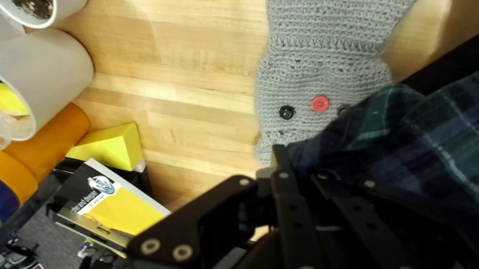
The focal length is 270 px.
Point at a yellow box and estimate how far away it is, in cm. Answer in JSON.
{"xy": [109, 147], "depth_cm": 40.8}
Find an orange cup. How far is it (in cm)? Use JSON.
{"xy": [60, 131], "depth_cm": 38.8}
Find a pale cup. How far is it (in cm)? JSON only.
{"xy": [56, 67], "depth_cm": 30.2}
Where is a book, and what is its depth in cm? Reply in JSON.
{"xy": [127, 209], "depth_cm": 44.8}
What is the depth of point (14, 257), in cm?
395.7
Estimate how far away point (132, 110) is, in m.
0.40
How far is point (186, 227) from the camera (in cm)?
9.1
